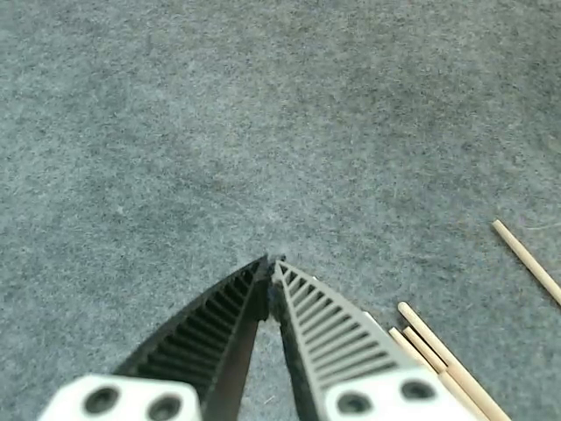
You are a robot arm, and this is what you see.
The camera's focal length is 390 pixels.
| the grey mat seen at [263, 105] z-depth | 0.254 m |
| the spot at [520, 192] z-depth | 0.230 m |
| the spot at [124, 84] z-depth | 0.262 m |
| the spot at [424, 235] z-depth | 0.220 m |
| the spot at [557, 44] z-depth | 0.272 m |
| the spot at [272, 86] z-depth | 0.260 m |
